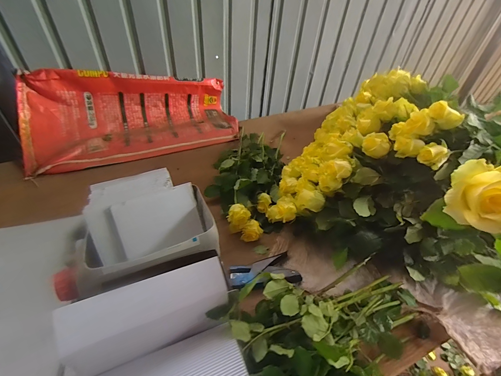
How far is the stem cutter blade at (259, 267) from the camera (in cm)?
55.9
